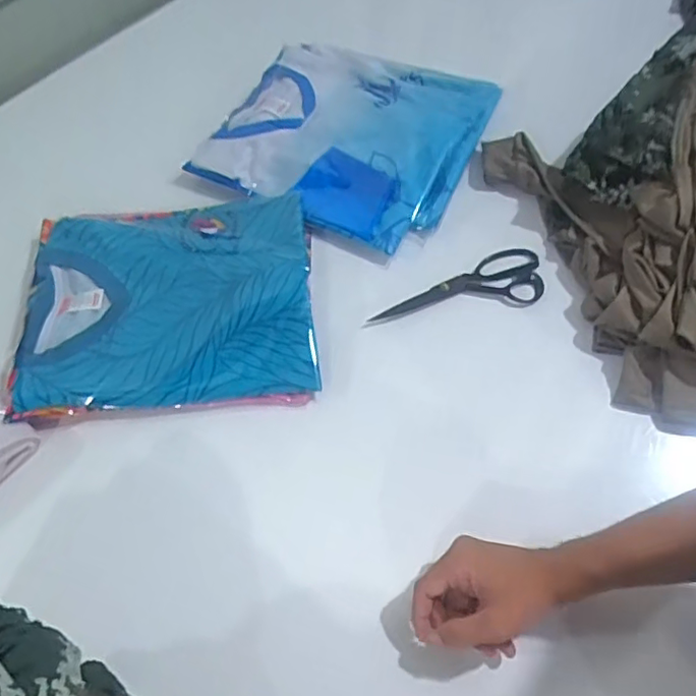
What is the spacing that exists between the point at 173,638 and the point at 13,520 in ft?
0.652

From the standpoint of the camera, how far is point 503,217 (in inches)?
29.65

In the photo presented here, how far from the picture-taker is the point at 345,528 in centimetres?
60.4

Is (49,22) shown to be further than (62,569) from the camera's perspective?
Yes

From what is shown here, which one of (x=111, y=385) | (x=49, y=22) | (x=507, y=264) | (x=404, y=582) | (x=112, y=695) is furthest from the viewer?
(x=49, y=22)

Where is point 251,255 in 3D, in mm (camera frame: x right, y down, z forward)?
(-115, -111, 711)

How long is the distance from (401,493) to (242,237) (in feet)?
1.182

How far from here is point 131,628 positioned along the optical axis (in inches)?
21.70

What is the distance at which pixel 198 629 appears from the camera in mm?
556

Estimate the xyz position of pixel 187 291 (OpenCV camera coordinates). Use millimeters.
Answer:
(-191, -68, 709)

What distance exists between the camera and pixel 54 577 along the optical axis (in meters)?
0.570

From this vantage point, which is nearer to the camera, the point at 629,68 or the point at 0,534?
the point at 0,534

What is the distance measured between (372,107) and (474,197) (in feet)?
0.647

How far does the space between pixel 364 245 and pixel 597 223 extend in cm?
27.4

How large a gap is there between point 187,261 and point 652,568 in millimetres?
578

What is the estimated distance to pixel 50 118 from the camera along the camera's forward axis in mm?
822

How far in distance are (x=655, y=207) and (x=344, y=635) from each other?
0.527 m

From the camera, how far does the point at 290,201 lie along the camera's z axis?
759mm

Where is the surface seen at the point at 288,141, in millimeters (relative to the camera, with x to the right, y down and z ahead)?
(-80, -277, 789)

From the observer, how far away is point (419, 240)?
28.93 inches

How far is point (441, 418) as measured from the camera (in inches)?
25.06

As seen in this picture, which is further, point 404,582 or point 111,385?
point 111,385

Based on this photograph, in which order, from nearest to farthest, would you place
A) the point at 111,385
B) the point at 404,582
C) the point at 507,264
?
the point at 404,582
the point at 111,385
the point at 507,264
